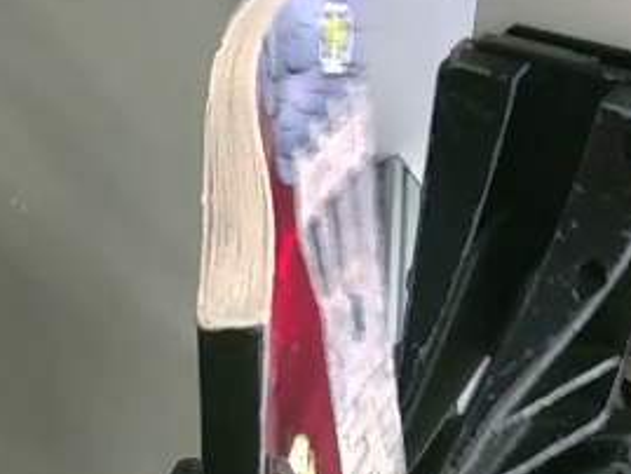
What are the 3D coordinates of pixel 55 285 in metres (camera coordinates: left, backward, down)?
(0.106, -0.365, 0.019)

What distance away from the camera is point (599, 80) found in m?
0.235

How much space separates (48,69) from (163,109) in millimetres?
87

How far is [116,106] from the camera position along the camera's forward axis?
0.463 metres

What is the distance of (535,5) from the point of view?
0.240m

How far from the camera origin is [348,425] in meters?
0.192

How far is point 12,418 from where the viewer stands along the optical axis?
0.313 m

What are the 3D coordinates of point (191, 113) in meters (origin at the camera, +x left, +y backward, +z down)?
(0.071, -0.527, -0.068)

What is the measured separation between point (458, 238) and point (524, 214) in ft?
0.058

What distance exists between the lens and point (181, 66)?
54.2 centimetres

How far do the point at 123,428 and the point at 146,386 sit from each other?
2.8 cm

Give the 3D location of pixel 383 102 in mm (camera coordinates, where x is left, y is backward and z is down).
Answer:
(-53, -764, -106)

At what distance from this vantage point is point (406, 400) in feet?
0.786

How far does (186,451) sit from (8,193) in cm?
13.3

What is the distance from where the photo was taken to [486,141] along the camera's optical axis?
241 millimetres

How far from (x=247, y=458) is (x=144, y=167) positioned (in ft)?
1.259

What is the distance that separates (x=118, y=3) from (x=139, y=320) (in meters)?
0.197

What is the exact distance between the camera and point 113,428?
35.7 cm
